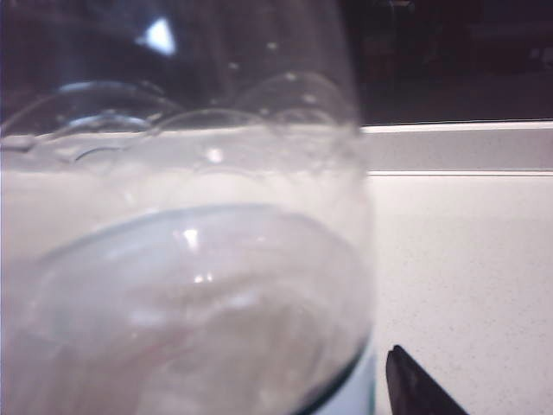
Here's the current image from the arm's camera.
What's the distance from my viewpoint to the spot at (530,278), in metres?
0.273
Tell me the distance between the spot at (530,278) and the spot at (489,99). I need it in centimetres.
25.0
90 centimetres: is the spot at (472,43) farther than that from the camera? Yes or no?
no
